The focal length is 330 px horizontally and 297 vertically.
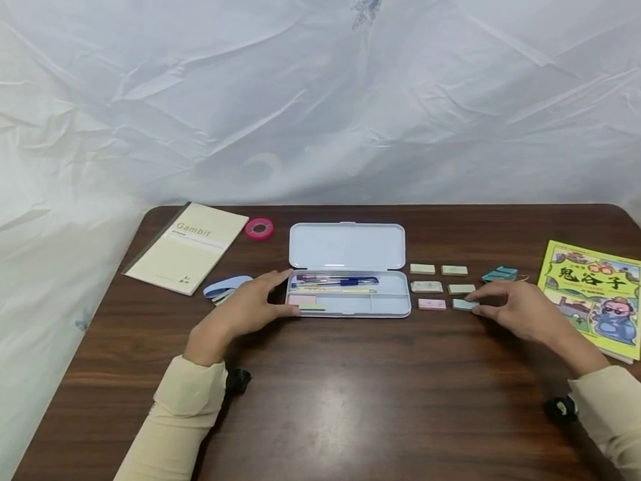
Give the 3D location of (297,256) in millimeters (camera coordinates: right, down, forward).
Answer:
(-40, 32, 580)

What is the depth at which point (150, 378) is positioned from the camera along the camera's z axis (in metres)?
0.47

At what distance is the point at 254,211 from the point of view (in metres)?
0.72

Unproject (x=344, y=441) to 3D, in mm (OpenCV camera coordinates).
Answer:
(30, 283, 420)

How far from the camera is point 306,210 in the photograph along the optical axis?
0.72 meters

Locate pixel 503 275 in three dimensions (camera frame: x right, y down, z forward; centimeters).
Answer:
(31.0, 6.5, 55.7)

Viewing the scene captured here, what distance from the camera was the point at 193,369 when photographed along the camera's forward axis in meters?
0.39

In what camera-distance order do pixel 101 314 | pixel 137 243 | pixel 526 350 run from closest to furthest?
1. pixel 526 350
2. pixel 101 314
3. pixel 137 243

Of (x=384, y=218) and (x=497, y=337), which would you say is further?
(x=384, y=218)

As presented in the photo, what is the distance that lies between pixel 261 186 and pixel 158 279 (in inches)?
10.73

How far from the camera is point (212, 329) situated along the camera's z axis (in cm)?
41.4

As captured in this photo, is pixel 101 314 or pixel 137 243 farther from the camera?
pixel 137 243

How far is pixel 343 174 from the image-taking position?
62.0cm

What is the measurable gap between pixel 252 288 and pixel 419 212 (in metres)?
0.41

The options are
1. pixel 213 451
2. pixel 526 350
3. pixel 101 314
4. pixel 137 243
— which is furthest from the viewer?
pixel 137 243

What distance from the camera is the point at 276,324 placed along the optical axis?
1.733 feet

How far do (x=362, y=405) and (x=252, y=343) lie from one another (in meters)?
0.19

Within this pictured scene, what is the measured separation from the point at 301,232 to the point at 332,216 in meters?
0.13

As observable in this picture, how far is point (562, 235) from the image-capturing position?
0.63m

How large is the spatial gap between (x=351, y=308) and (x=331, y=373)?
11.1 centimetres

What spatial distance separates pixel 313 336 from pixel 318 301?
0.07 m

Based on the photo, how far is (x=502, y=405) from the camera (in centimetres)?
43.6

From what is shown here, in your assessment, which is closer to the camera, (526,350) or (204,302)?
(526,350)
